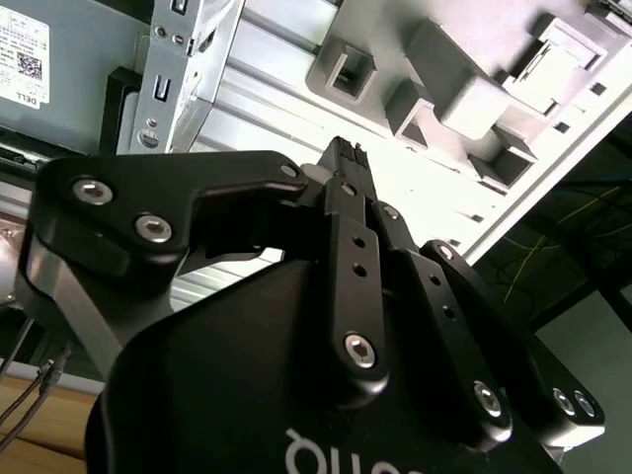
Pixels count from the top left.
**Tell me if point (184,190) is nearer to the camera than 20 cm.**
Yes

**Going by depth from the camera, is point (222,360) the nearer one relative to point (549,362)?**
Yes

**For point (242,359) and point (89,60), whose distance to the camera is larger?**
point (89,60)

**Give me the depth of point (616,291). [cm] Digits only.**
120.9

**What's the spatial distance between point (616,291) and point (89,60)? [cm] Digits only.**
149.5

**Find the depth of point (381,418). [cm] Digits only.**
7.0

